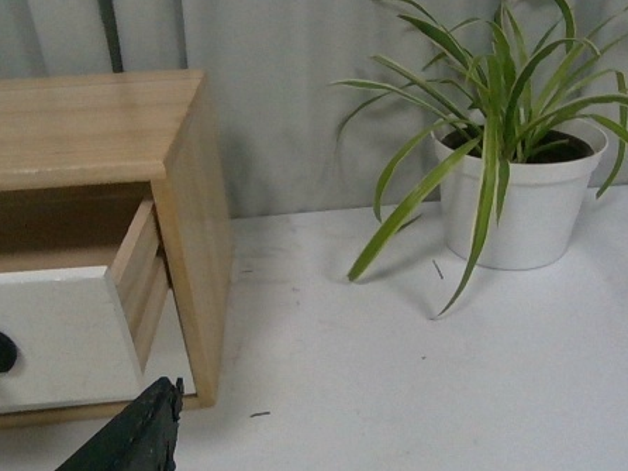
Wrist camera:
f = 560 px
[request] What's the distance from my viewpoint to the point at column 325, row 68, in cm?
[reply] 63.5 centimeters.
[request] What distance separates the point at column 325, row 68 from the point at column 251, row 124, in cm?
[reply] 10.8 centimeters.
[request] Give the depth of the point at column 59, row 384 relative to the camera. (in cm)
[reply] 29.4 centimeters.
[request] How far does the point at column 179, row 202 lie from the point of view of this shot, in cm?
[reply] 37.8 centimeters.
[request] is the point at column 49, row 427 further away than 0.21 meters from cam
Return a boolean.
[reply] True
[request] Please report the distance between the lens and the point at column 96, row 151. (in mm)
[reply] 373 millimeters.
